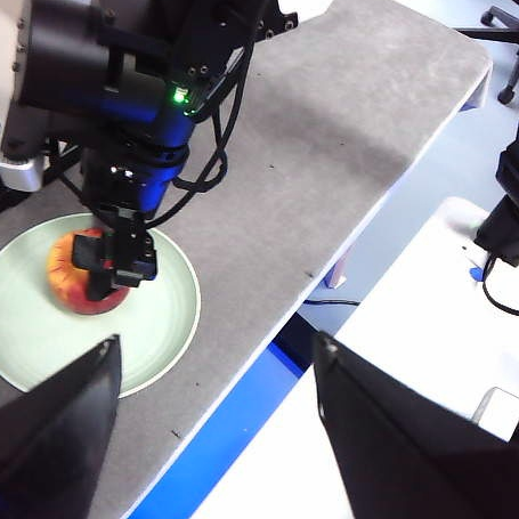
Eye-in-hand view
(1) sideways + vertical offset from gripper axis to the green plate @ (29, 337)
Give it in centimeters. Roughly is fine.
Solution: Left by 17 cm / down by 17 cm
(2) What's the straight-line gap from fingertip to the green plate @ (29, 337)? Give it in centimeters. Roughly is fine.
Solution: Approx. 38 cm
